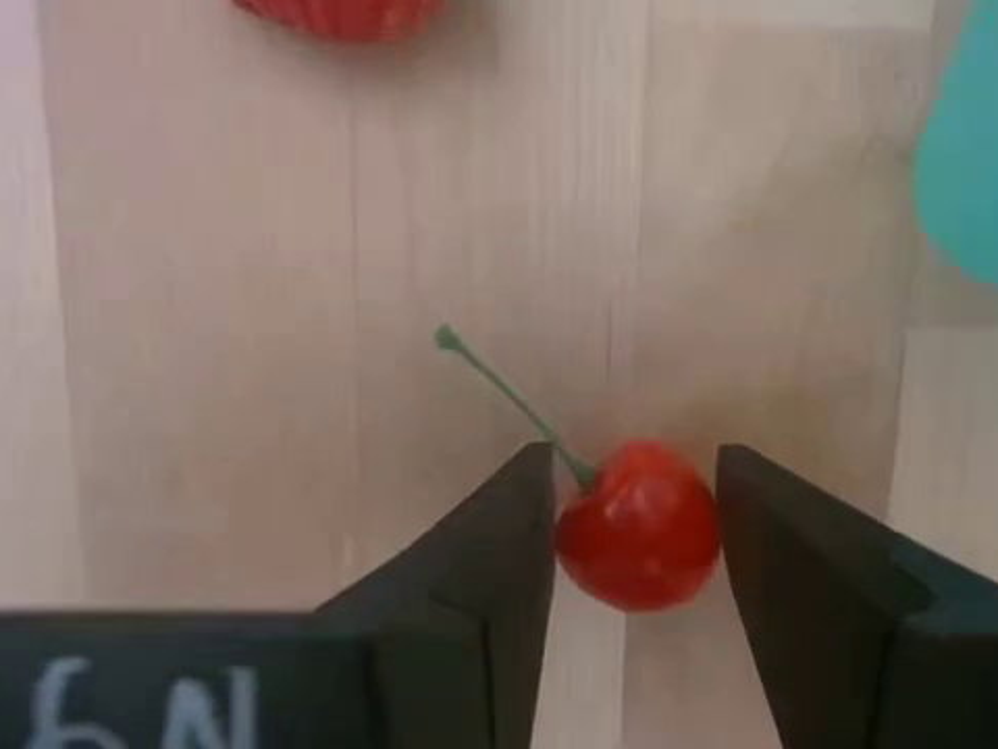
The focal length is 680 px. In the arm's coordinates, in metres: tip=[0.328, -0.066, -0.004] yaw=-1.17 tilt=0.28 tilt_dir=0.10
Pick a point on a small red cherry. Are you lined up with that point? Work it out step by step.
Small red cherry: at (637, 525)
Spot straight below the gripper: (624, 485)
Gap right in the picture ≈ 0.001 m
Gap up in the picture ≈ -0.005 m
Picture right, in the arm's axes = (cos(yaw), sin(yaw)) = (cos(-1.17), sin(-1.17)) = (0.390, -0.921)
Picture up, in the arm's axes = (-sin(yaw), cos(yaw)) = (0.921, 0.390)
Move = gap right × picture right + gap up × picture up = 0.001 × (0.390, -0.921) + (-0.005) × (0.921, 0.390) = (-0.004, -0.003) m
New position = tip + move = (0.328, -0.066) + (-0.004, -0.003) = (0.324, -0.069) m
Distance to move = √((-0.004)² + (-0.003)²) = 0.005 m
Lined up (within 0.02 m)? 0.005 < 0.02, so yes
